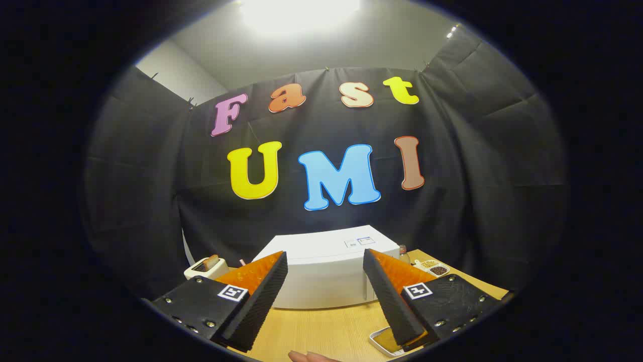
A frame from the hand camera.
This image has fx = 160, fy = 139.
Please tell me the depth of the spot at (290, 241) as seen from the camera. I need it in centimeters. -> Around 55.4 centimeters.
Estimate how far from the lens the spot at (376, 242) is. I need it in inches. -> Around 18.0 inches.
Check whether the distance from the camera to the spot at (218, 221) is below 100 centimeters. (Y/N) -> Y.
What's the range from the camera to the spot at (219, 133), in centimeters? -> Around 78.3 centimeters.
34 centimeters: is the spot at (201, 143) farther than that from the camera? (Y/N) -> Y.
